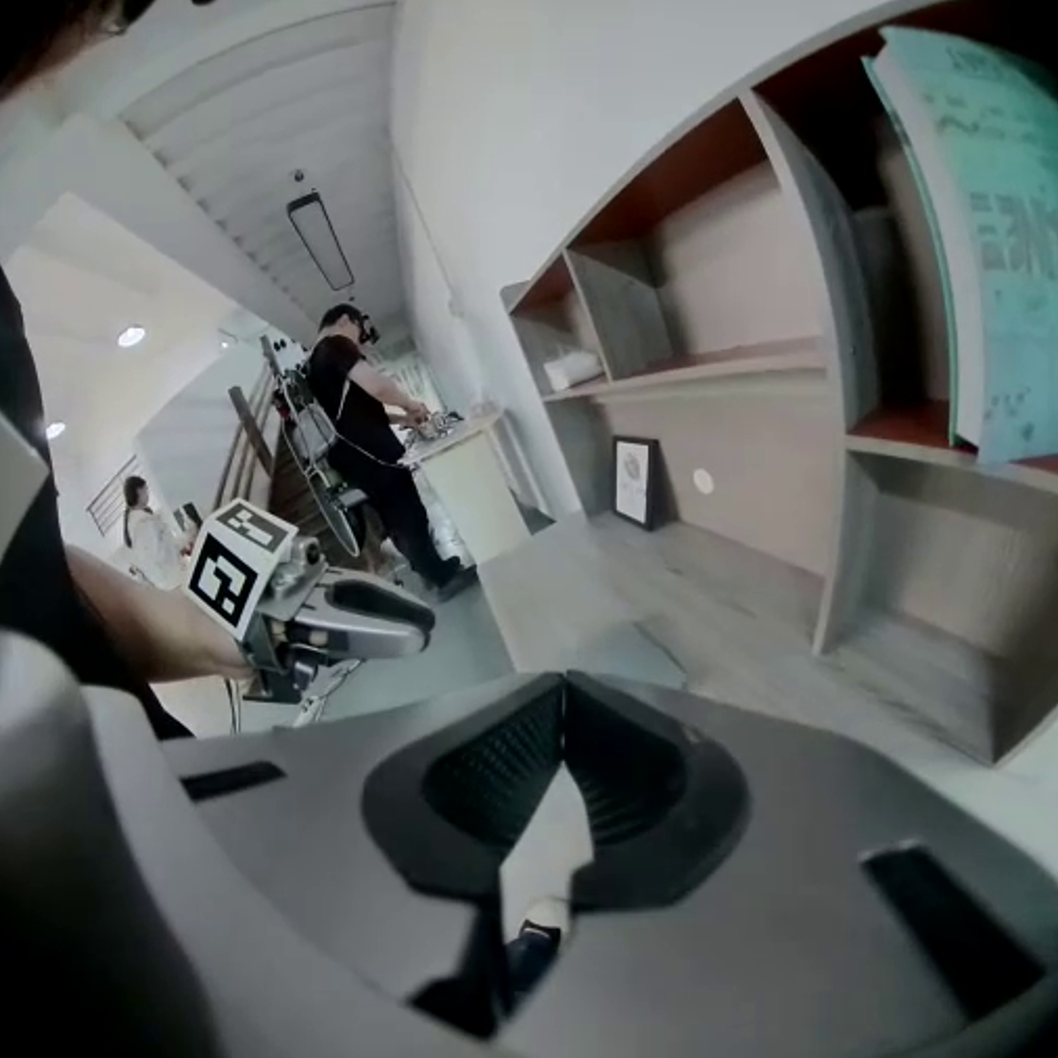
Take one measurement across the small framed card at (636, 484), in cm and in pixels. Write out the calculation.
Real size ≈ 19.7 cm
Edge pixels: (636, 438), (636, 523)
Size in pixels = 523 - 438 = 85 px
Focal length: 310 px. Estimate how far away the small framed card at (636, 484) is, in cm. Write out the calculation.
Distance from the camera = focal length * real size / size in pixels = 310 * 19.7 / 85 = 71.8 cm
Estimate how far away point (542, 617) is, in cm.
57.4
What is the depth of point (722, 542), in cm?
57.3
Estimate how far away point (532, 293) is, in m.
0.524
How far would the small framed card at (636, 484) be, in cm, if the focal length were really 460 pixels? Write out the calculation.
Distance from the camera = focal length * real size / size in pixels = 460 * 19.7 / 85 = 106.6 cm
